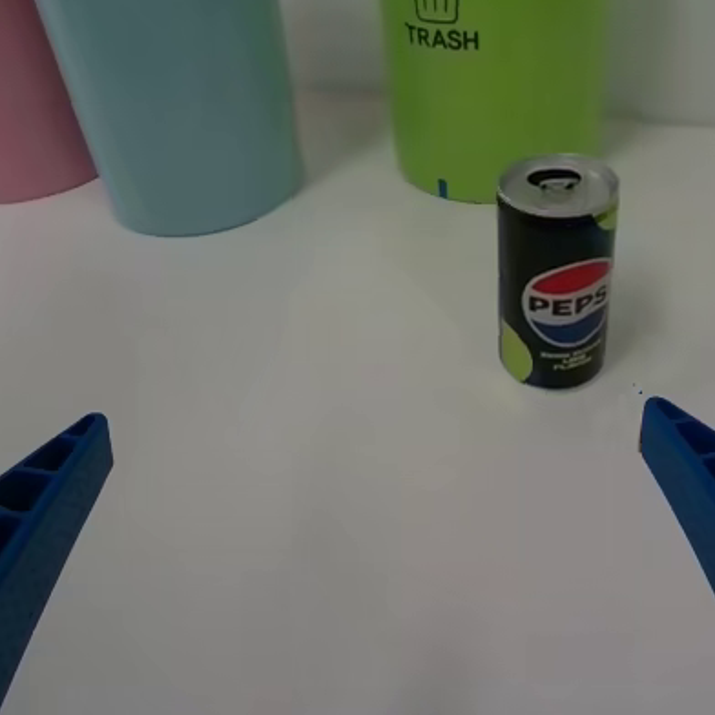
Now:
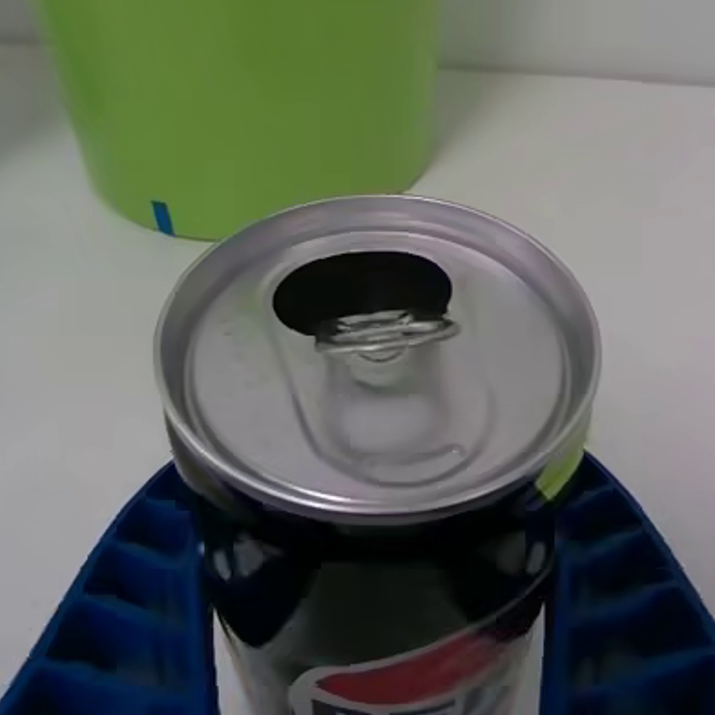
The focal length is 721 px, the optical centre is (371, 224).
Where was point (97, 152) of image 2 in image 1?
[411, 152]
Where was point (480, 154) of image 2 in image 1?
[622, 166]
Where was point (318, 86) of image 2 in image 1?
[530, 122]
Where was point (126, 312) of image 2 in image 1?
[426, 229]
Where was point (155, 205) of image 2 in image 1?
[440, 181]
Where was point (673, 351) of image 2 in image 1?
[709, 263]
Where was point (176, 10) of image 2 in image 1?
[466, 84]
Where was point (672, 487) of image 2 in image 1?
[688, 312]
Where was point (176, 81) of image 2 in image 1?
[461, 117]
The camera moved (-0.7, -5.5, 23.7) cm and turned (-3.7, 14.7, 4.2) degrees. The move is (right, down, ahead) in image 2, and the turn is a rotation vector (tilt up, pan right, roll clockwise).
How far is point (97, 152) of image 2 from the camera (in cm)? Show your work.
In image 1: (411, 152)
Lens distortion: small
With the camera's turn undone = (411, 152) rotated by (3.7, -14.7, -4.2) degrees = (216, 107)
Disparity in x = 216 - 97 = 119 px
Pixels from centre = 216 - 371 = -155 px
Depth = (focal length × move right - pixels from centre × move ahead) / disparity = (721 × (-0.7) - (-155) × 23.7) / 119 = (-504.7 - (-3673.5)) / 119 = 3168.8 / 119 = 26.6 cm
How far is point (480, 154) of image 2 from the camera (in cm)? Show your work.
In image 1: (622, 166)
Lens distortion: small
With the camera's turn undone = (622, 166) rotated by (3.7, -14.7, -4.2) degrees = (423, 112)
Disparity in x = 423 - 480 = -57 px
Pixels from centre = 423 - 371 = 52 px
Depth = (focal length × move right - pixels from centre × move ahead) / disparity = (721 × (-0.7) - 52 × 23.7) / (-57) = (-504.7 - 1232.4) / (-57) = -1737.1 / (-57) = 30.5 cm
